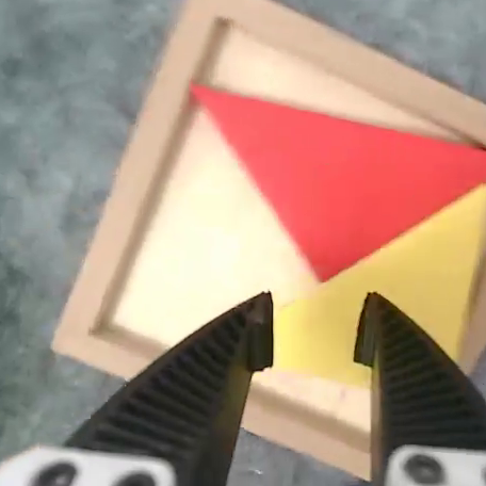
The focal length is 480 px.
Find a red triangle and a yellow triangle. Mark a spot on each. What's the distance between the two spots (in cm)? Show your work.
Red triangle: at (349, 190), depth ≈ 14.6 cm
Yellow triangle: at (423, 270), depth ≈ 14.9 cm
Difference across the image ≈ 3.4 cm
Depth difference = 14.9 - 14.6 = 0.3 cm
Straight-line distance = sqrt(difference across the image^2 + depth difference^2) = sqrt(3.4^2 + 0.3^2) = 3.4 cm
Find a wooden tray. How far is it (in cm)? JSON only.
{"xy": [144, 172], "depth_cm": 14.2}
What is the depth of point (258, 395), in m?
0.15
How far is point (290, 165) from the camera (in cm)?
14.5
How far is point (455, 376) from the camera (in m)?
0.10
